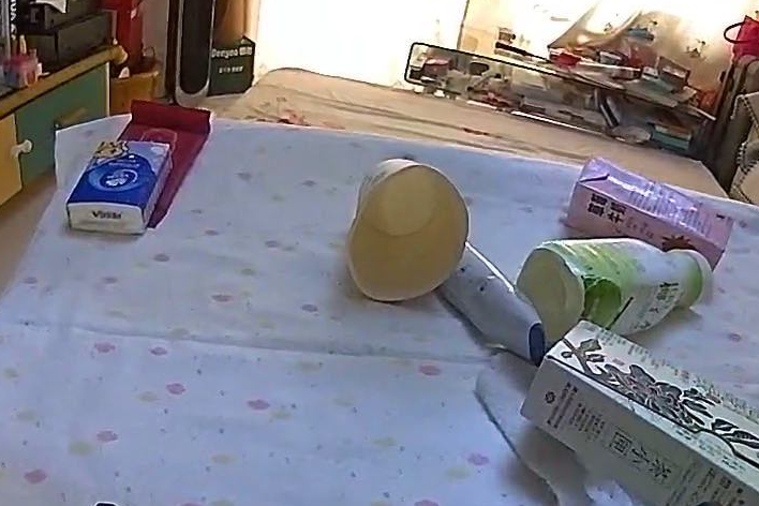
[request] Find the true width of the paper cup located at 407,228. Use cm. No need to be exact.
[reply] Around 6 cm.
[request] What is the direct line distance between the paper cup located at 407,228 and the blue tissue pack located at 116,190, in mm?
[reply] Around 189 mm.
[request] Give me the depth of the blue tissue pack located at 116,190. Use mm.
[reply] Around 385 mm.
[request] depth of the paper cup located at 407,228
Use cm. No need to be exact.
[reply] Around 36 cm.
